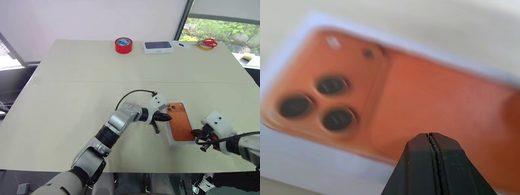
For this image, determine the depth of the spot at pixel (327, 51).
a. 25.8 cm b. 52.5 cm c. 12.7 cm
=> c.
Need depth of the printed lenses at pixel (337, 119) from the camera.
a. 22.1 cm b. 10.4 cm
=> b.
When you look at this picture and think about how far things are from the camera, which would you say is nearer, the spot at pixel (417, 179) or the spot at pixel (393, 67)?
a. the spot at pixel (393, 67) b. the spot at pixel (417, 179)
=> b.
camera to the spot at pixel (297, 124) distance pls
a. 1.8 cm b. 3.2 cm c. 10.0 cm d. 5.7 cm
=> c.
Which is closer: the spot at pixel (484, 95), the spot at pixel (344, 169)?
a. the spot at pixel (344, 169) b. the spot at pixel (484, 95)
=> a.
What depth does the camera see the spot at pixel (273, 183) at?
a. 2.7 cm b. 10.8 cm c. 5.4 cm
=> b.
